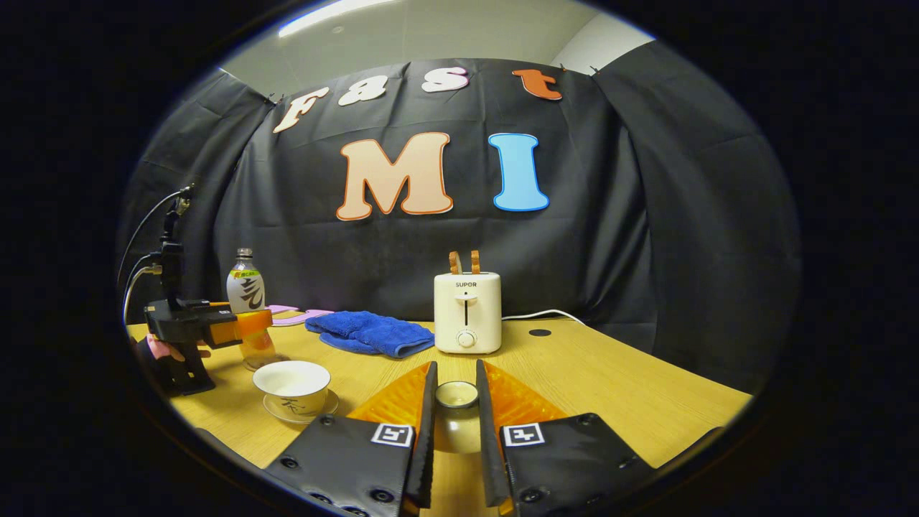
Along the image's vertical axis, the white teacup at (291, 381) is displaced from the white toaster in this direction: down.
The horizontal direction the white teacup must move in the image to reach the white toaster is right.
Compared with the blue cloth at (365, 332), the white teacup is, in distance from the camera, closer.
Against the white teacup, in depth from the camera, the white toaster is farther.
